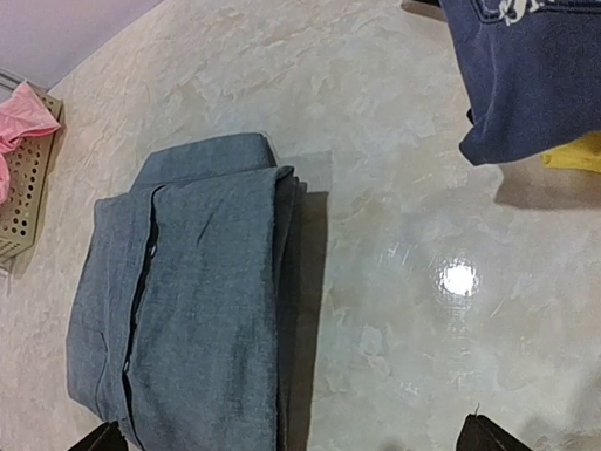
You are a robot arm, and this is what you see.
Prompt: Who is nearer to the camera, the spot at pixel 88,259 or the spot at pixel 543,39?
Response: spot at pixel 543,39

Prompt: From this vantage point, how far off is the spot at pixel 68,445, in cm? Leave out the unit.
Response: 35.2

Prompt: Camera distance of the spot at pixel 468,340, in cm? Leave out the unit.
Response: 18.6

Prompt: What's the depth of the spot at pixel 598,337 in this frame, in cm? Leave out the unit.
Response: 15.1

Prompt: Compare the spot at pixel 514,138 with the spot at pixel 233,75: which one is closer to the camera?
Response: spot at pixel 514,138

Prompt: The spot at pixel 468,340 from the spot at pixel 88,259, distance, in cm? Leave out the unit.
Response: 34.9

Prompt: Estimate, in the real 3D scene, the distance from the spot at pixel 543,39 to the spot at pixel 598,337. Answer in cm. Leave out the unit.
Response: 13.7

